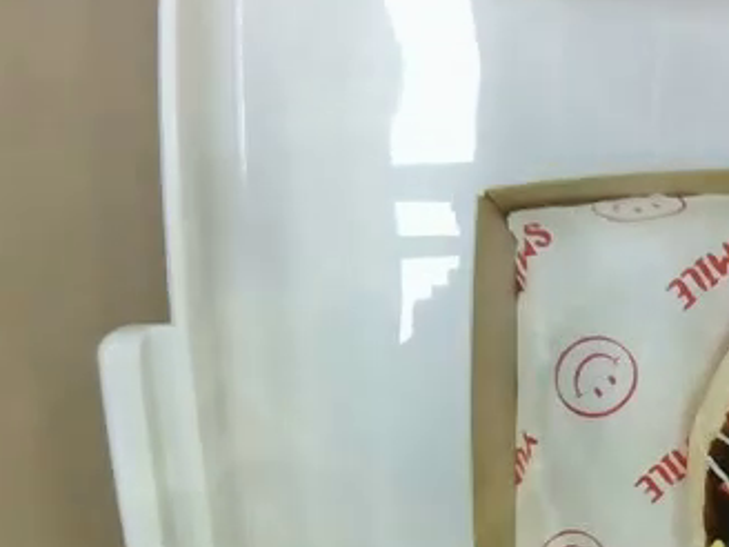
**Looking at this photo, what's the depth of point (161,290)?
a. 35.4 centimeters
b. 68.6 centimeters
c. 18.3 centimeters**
c

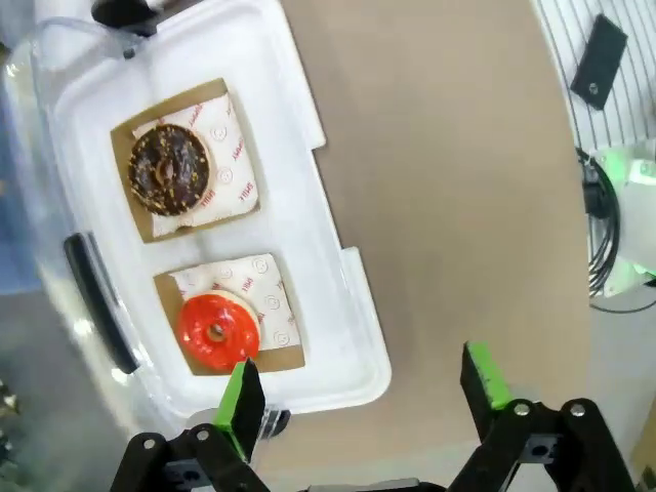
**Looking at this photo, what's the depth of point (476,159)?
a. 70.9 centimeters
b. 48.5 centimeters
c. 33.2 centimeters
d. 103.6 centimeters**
c

